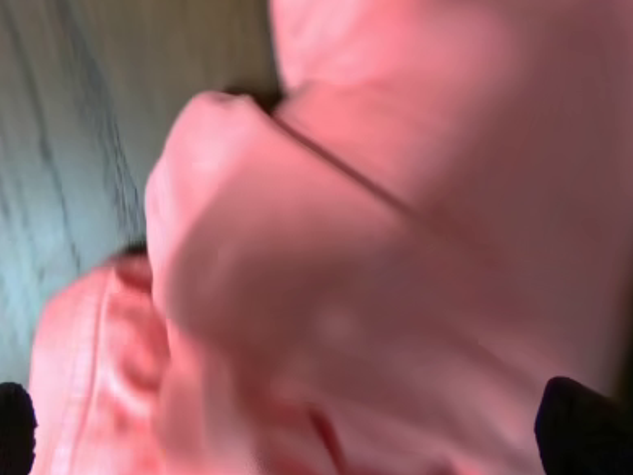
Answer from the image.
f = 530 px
Operator: Depth to the spot at (65, 82), please. In centimetres, please. Digits only.
Robot: 15.3
Operator: is the camera less than 6cm away from the spot at (392, 318)
Write 1 for yes and 0 for no.
Robot: 0
Operator: Find the real distance, not the image one, between the spot at (352, 215) and the spot at (249, 122). In centimetres, please. Digits only.
Robot: 3.6
Operator: Determine the distance from the spot at (500, 433) to the spot at (41, 420). In centimetres, please. Digits only.
Robot: 13.2
Operator: What is the depth value of the spot at (500, 433)? In centimetres, please. Digits only.
Robot: 15.2
Operator: Please report the distance between the lens and the spot at (41, 420). In centimetres, please. Digits only.
Robot: 15.0
